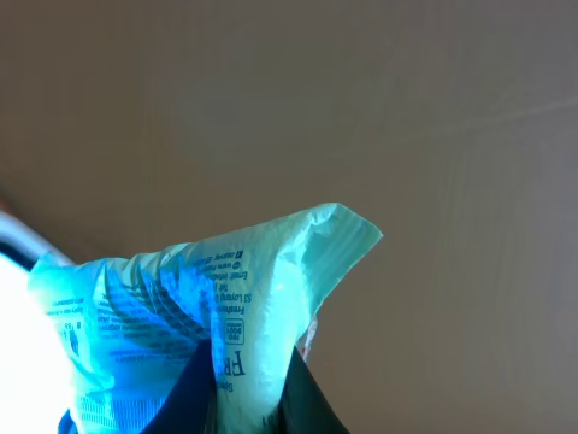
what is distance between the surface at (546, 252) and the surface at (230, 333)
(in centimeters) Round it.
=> The real-world distance between the surface at (546, 252) and the surface at (230, 333) is approximately 23 cm.
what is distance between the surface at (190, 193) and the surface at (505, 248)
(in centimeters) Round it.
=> The real-world distance between the surface at (190, 193) and the surface at (505, 248) is approximately 19 cm.
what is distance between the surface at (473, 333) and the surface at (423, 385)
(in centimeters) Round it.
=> The real-world distance between the surface at (473, 333) and the surface at (423, 385) is approximately 8 cm.
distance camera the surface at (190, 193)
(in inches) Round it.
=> From the lens, the surface at (190, 193) is about 8 in away.
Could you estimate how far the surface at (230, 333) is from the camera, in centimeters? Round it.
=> The estimated depth of the surface at (230, 333) from the camera is 8 cm.
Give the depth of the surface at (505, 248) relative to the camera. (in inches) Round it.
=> The z-distance from the camera to the surface at (505, 248) is 10 in.
